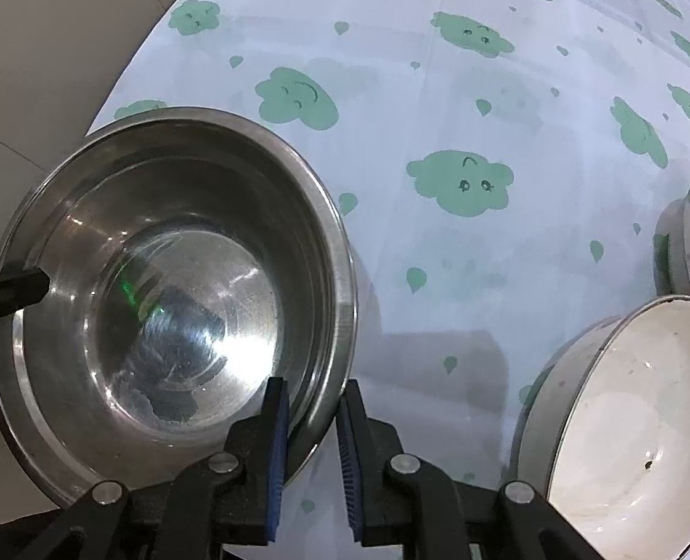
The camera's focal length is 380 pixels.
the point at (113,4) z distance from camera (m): 0.413
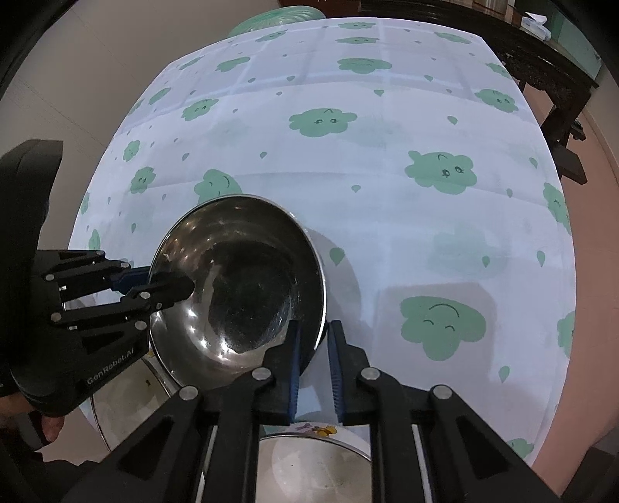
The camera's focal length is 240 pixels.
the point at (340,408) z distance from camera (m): 0.068
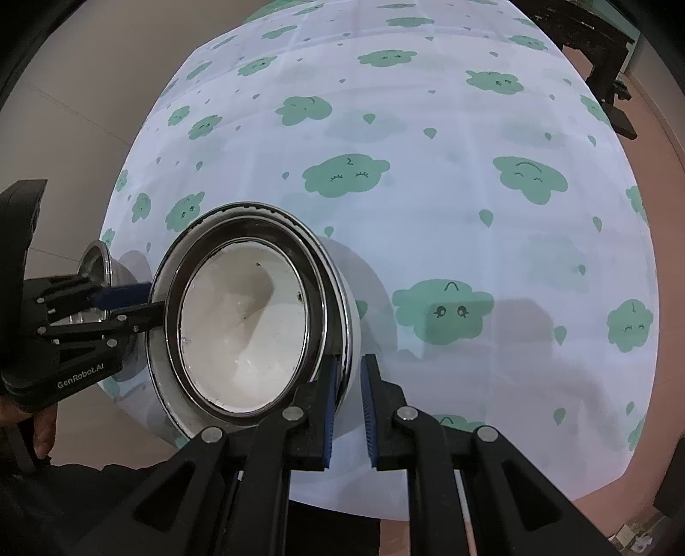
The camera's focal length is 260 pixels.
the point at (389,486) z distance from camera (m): 0.152
